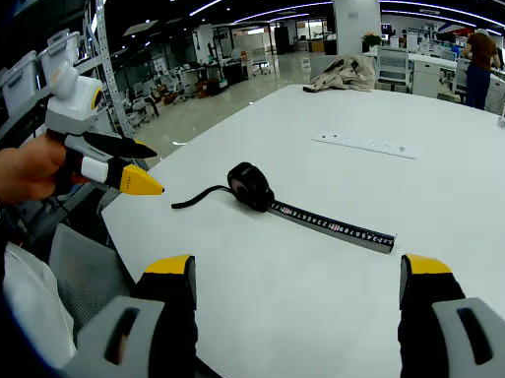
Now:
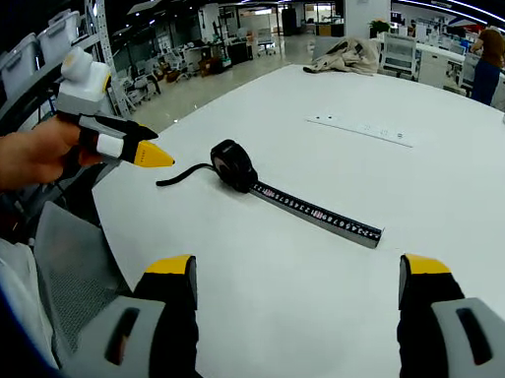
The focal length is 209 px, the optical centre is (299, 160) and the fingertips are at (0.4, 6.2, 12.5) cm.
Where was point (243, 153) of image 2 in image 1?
[260, 174]
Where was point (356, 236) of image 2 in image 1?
[372, 244]
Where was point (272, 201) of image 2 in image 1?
[289, 218]
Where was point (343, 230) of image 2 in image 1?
[359, 240]
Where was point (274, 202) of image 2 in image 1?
[291, 218]
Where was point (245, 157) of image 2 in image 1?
[262, 179]
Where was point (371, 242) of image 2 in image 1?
[385, 248]
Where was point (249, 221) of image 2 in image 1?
[266, 237]
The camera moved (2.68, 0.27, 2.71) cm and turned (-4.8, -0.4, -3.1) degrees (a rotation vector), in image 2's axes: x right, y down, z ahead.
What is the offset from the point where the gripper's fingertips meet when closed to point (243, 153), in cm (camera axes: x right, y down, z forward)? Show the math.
Match in image 1: (260, 174)
Lens distortion: small
Without the rotation = (260, 174) rotated by (4.8, 0.4, 3.1) degrees = (261, 154)
Parallax in x = 261 - 243 = 18 px
Pixels from centre = 261 - 299 = -38 px
Depth = (focal length × move right - pixels from centre × move ahead) / parallax = (209 × 2.68 - (-38) × 2.71) / 18 = (560.12 - (-102.98)) / 18 = 663.1 / 18 = 36.8 cm
Right of the camera ≈ -10.0 cm
Down from the camera ≈ -1.3 cm
Offset = (right, down, depth) - fingertips = (-10.0, -1.3, 36.8) - (0.4, 6.2, 12.5) = (-10.4, -7.5, 24.3) cm
Between the fingers? no
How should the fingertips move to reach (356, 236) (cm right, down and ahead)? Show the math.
Match in image 1: (372, 244)
Lens distortion: too large to triangulate
Depth by eye ≈ 27.9 cm
Right of the camera ≈ 8.3 cm
Down from the camera ≈ 11.0 cm
Offset = (right, down, depth) - fingertips = (8.3, 11.0, 27.9) - (0.4, 6.2, 12.5) = (7.9, 4.8, 15.4) cm
Between the fingers? no
